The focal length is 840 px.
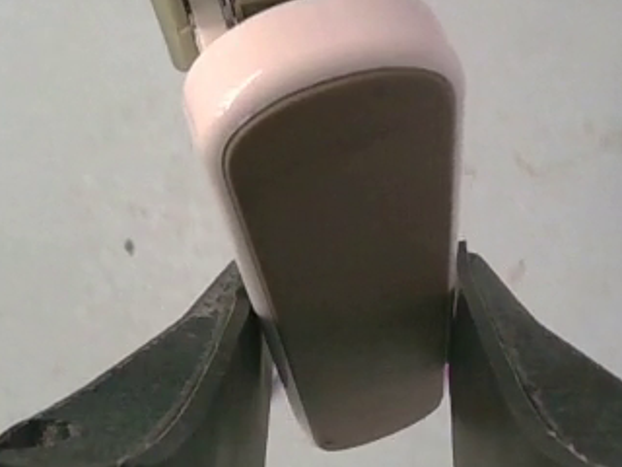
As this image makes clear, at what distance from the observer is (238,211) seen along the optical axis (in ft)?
0.305

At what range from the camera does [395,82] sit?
0.271 ft

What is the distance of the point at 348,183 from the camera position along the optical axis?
0.306 ft

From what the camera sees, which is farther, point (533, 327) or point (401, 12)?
point (533, 327)

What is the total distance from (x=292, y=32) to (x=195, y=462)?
0.133 feet

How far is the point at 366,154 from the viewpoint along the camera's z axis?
90mm

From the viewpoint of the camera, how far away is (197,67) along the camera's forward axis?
8.5 cm

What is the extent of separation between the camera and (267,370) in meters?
0.126

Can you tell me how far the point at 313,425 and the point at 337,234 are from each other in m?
0.052

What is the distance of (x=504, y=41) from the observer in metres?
0.286

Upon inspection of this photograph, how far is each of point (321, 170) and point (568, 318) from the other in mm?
193

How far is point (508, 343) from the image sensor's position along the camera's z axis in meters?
0.100

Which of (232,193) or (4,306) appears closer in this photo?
(232,193)

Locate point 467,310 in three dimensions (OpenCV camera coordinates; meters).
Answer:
(0.022, 0.010, 0.115)

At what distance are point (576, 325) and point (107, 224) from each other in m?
0.170

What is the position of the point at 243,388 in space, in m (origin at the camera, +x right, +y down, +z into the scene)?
(-0.008, 0.019, 0.104)

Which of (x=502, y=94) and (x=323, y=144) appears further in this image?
(x=502, y=94)

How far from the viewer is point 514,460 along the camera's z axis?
0.080m

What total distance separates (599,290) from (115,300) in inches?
6.60

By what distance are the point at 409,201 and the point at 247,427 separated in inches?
1.35

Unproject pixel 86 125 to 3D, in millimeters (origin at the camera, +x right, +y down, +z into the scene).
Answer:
(-86, -42, 326)

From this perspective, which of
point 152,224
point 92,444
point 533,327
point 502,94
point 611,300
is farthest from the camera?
point 152,224

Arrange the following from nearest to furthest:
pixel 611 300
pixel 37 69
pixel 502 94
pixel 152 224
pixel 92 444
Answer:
pixel 92 444 < pixel 611 300 < pixel 502 94 < pixel 152 224 < pixel 37 69
